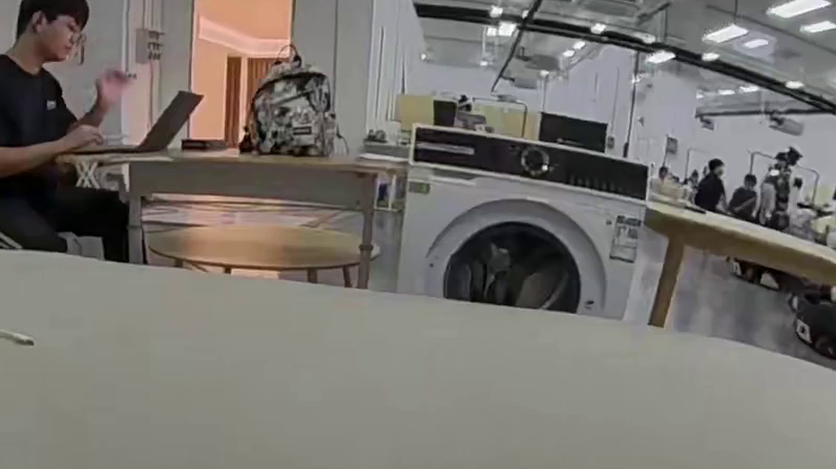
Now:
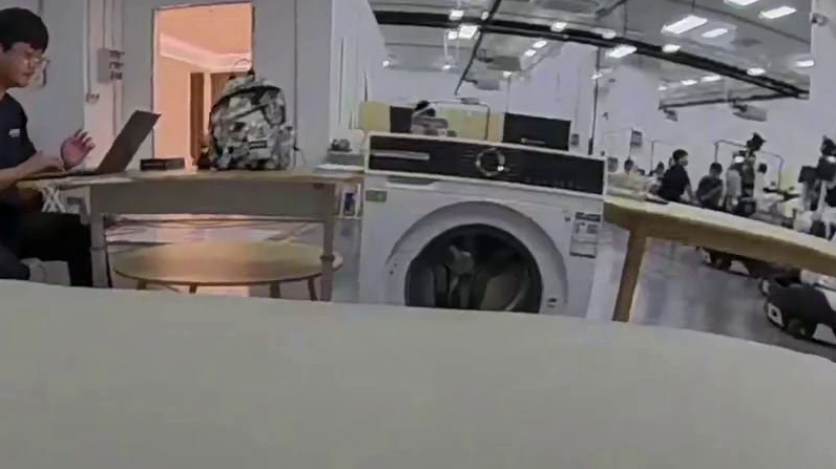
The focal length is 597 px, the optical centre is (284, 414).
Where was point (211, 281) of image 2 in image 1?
[246, 264]
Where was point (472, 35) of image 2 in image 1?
[511, 32]
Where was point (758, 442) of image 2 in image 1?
[792, 454]
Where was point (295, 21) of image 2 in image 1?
[335, 10]
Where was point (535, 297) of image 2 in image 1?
[572, 297]
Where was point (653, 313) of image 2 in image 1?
[684, 320]
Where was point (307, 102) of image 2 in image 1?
[344, 91]
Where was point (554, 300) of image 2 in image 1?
[591, 302]
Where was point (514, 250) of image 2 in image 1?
[552, 249]
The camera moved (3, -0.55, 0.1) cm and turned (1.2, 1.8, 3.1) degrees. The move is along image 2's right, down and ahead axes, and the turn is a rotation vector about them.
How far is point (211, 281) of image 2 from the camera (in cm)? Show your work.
In image 1: (246, 264)
Lens distortion: small
Without the rotation = (246, 264) rotated by (-1.2, -1.8, -3.1) degrees = (220, 280)
Disparity in x = 220 - 211 = 9 px, too small to triangulate
Depth: about 165.5 cm
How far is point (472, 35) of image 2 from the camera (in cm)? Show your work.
In image 1: (511, 32)
Lens distortion: too large to triangulate
Depth: about 680.9 cm
